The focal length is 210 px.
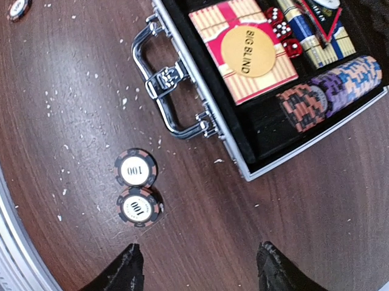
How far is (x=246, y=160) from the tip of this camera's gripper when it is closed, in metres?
0.08

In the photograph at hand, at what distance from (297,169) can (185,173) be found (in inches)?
4.49

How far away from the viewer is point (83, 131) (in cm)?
17.7

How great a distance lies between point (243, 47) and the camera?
0.510ft

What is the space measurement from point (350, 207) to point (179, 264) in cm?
21.7

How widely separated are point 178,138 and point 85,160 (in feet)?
0.31

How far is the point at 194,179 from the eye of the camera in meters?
0.19

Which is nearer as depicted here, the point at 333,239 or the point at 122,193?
the point at 122,193

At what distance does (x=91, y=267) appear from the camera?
184 mm

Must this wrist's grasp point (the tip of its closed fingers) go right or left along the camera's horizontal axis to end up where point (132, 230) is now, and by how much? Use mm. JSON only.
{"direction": "left", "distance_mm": 66}

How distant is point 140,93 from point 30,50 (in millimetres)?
155

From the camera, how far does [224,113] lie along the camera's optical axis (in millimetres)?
151

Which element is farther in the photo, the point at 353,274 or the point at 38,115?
the point at 353,274

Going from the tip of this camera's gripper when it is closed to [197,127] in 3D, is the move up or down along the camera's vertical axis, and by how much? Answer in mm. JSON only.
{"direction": "up", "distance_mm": 67}

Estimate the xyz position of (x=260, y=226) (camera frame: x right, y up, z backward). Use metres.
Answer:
(0.065, -0.085, -0.194)

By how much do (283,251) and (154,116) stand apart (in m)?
0.20

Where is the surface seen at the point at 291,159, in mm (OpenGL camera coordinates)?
(94, -15, -193)

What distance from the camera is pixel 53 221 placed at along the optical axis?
7.02 inches

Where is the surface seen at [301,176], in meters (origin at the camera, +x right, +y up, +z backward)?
(0.108, -0.034, -0.195)

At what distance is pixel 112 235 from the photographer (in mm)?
184

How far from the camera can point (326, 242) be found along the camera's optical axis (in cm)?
20.3

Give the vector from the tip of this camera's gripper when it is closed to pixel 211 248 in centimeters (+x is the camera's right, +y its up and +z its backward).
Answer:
(1.3, -5.2, -10.0)

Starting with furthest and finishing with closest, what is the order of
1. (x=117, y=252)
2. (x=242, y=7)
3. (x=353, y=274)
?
1. (x=353, y=274)
2. (x=117, y=252)
3. (x=242, y=7)

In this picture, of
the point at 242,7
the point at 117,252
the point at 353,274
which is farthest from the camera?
the point at 353,274

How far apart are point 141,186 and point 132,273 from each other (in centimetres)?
10.9

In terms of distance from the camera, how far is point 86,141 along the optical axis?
0.18 m
